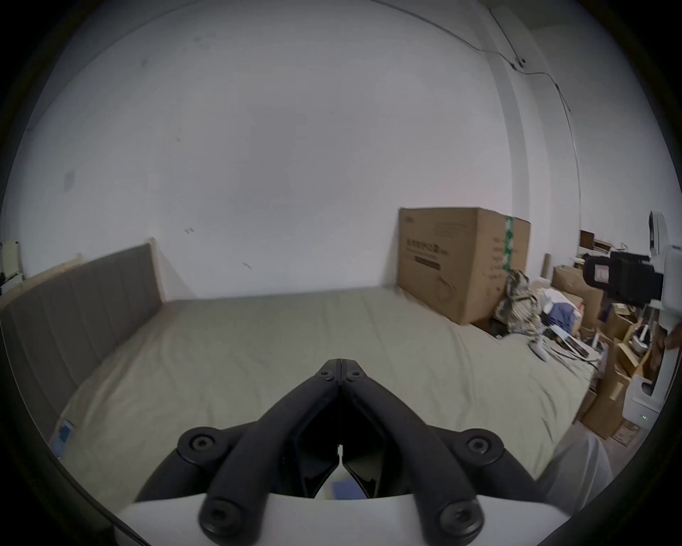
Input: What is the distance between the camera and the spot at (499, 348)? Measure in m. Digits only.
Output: 0.56
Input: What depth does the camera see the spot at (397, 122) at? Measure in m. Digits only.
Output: 1.02
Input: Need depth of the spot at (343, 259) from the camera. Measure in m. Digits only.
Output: 1.18
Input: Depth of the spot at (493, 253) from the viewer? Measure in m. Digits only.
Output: 0.70
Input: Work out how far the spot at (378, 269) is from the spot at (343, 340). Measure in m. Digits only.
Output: 0.67
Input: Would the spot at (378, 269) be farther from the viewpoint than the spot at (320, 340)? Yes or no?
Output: Yes
